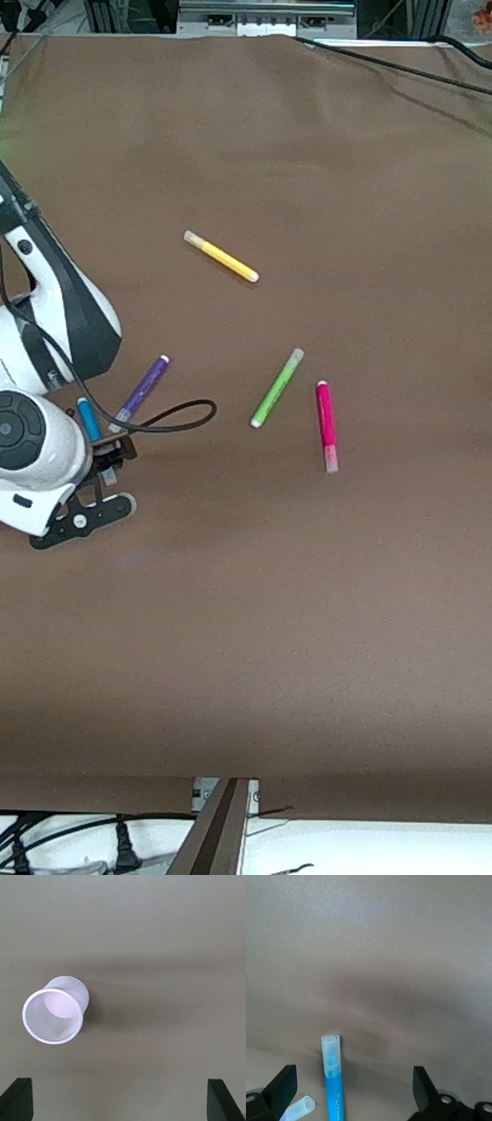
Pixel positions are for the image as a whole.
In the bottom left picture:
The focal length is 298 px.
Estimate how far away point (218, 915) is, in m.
0.515
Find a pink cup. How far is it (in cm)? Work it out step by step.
Location: (52, 1016)
Endpoints: (29, 1033), (87, 990)
Size in pixels = √((87 − 29)² + (1033 − 990)²) = 72 px
Physical size ≈ 11.9 cm
Distance from the camera = focal length × physical size ÷ size in pixels = 298 × 11.9 ÷ 72 = 49.3 cm
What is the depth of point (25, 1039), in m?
0.564
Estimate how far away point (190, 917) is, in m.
0.515
